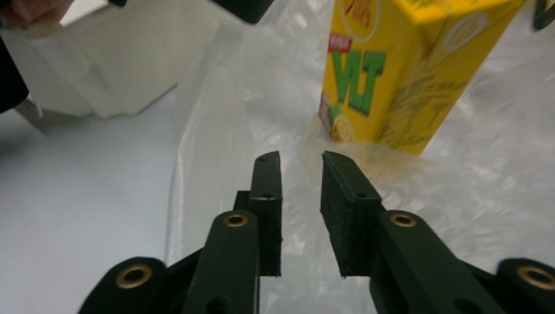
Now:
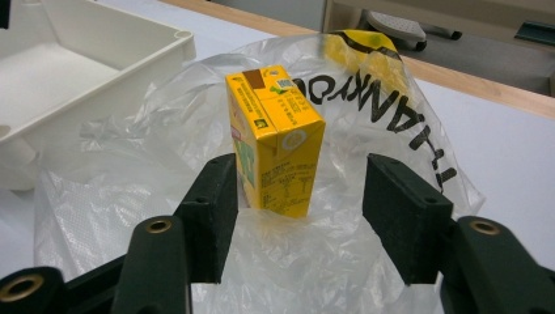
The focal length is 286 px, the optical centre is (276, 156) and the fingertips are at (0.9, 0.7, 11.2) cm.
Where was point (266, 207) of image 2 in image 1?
[380, 142]
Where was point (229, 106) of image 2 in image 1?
[337, 3]
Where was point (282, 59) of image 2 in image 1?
out of view
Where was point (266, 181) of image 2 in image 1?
[396, 102]
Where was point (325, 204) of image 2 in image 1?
[440, 149]
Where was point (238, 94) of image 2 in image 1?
out of view
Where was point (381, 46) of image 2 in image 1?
out of view
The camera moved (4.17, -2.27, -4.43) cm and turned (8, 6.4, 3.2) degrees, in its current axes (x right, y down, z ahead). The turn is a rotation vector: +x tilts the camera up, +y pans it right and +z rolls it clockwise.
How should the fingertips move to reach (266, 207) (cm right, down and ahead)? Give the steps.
Same point in image 1: (380, 142)
Lens distortion: small
Without the rotation = (380, 142) rotated by (-8, -6.4, -3.2) degrees = (345, 177)
Disparity in x = 345 − 266 = 79 px
Pixels from centre = 345 − 276 = 69 px
Depth = (focal length × move right − pixels from centre × move ahead) / disparity = (286 × 4.17 − 69 × (-4.43)) / 79 = (1192.62 − (-305.67)) / 79 = 1498.29 / 79 = 19.0 cm
Right of the camera = (x − centre x) × depth / focal length = (266 − 276) × 19.0 / 286 = -0.7 cm
Down from the camera = (y − centre y) × depth / focal length = (207 − 156) × 19.0 / 286 = 3.4 cm
Offset = (right, down, depth) − fingertips = (-0.7, 3.4, 19.0) − (0.9, 0.7, 11.2) = (-1.6, 2.7, 7.8) cm
Would the fingertips close on that exact spot? no
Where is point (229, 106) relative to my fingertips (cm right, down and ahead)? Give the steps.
Same point in image 1: (337, 3)
Lens distortion: small
Without the rotation = (337, 3) rotated by (-8, -6.4, -3.2) degrees = (295, 51)
Disparity in x = 295 − 229 = 66 px
Pixels from centre = 295 − 276 = 19 px
Depth = (focal length × move right − pixels from centre × move ahead) / disparity = (286 × 4.17 − 19 × (-4.43)) / 66 = (1192.62 − (-84.17)) / 66 = 1276.79 / 66 = 19.3 cm
Right of the camera = (x − centre x) × depth / focal length = (229 − 276) × 19.3 / 286 = -3.2 cm
Down from the camera = (y − centre y) × depth / focal length = (106 − 156) × 19.3 / 286 = -3.4 cm
Offset = (right, down, depth) − fingertips = (-3.2, -3.4, 19.3) − (0.9, 0.7, 11.2) = (-4.1, -4.1, 8.1) cm
Would the fingertips close on that exact spot? no
